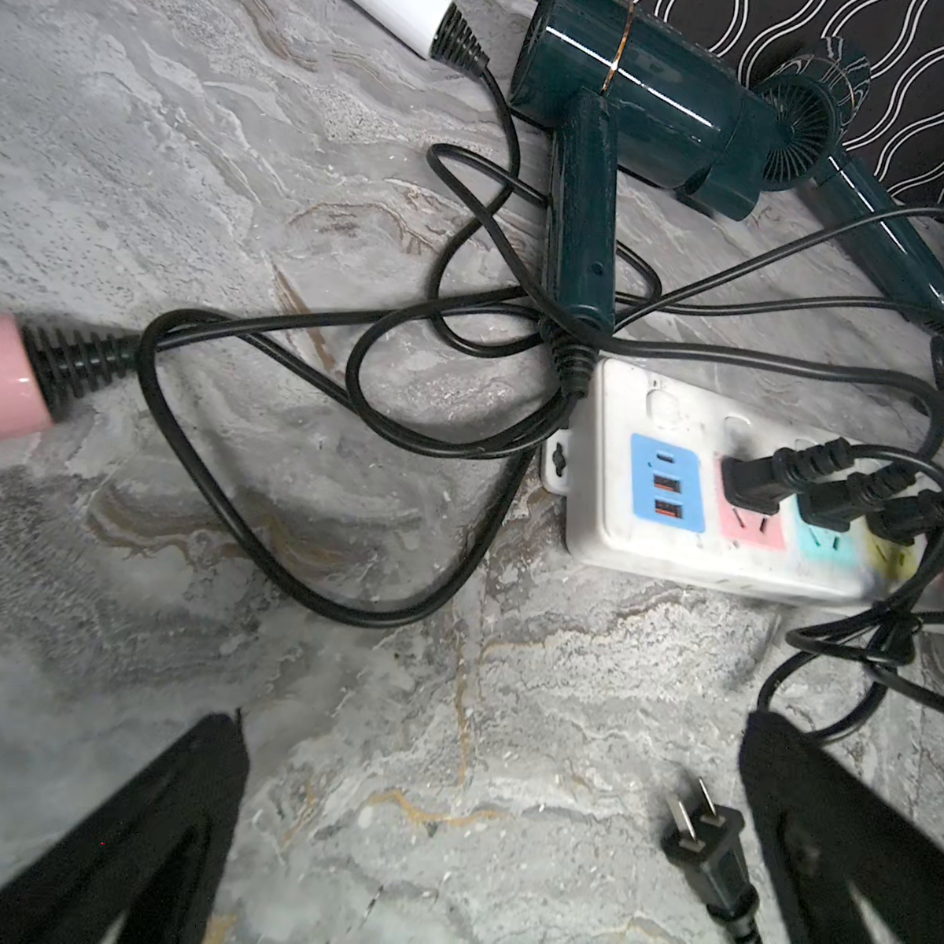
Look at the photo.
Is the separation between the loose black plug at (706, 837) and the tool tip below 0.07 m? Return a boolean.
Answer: false
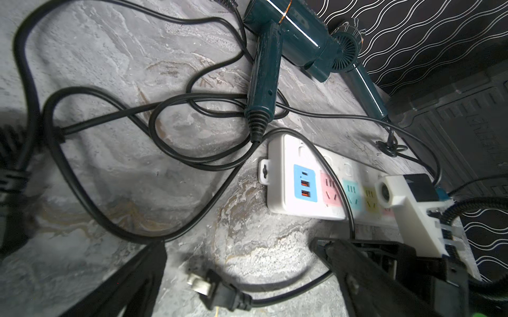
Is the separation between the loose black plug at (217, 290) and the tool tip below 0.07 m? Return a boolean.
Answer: true
